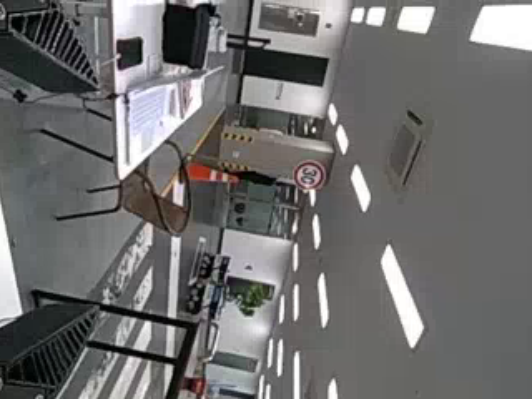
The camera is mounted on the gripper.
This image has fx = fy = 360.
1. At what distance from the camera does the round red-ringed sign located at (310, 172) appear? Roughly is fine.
Around 499 centimeters.
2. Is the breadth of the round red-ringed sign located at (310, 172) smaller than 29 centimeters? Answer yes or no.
No.
